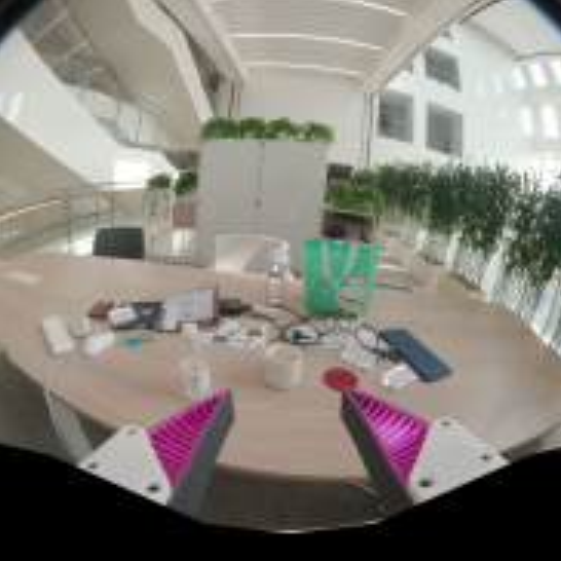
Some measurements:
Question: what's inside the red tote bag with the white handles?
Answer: the tote bag with white handles is actually green, and i can't see what's inside it.

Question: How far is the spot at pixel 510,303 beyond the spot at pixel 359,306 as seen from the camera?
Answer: 1.20 meters

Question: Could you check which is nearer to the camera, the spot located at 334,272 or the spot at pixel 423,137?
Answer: The spot located at 334,272

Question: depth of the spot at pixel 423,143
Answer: 6.11 meters

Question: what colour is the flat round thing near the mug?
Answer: dark red

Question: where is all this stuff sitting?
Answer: it's on a light wood table in a bright, open indoor space with lots of plants.

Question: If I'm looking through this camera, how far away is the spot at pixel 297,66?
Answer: 5.82 meters

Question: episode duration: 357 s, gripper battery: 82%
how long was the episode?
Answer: 357 s

